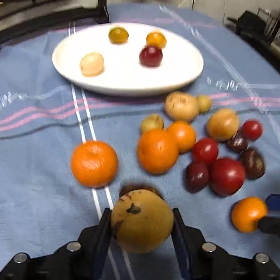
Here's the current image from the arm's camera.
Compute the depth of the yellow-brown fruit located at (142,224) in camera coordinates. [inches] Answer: 3.9 in
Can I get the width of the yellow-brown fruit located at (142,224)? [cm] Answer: 3.9 cm
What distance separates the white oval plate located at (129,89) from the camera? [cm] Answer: 20.3 cm
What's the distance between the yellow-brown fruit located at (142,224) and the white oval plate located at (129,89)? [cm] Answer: 16.2 cm
